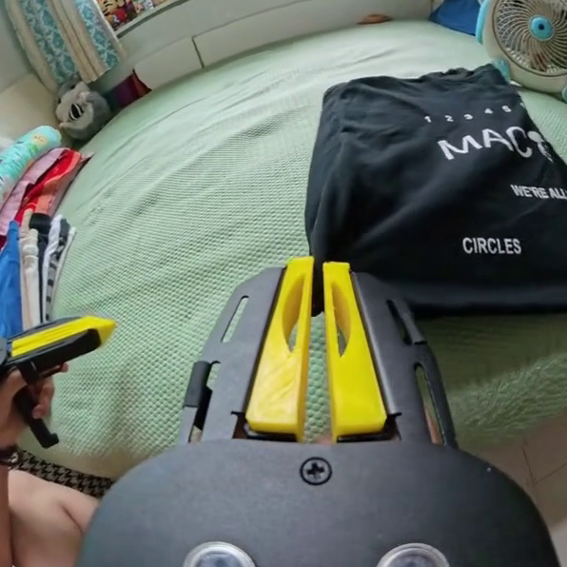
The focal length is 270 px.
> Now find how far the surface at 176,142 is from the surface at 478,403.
0.751 m.
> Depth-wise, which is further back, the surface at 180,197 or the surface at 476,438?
The surface at 180,197.
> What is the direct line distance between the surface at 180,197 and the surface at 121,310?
0.213 m.
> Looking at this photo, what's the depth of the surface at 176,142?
0.590 m.
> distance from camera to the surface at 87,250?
0.478 m.
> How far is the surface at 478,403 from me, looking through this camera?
0.170 m.
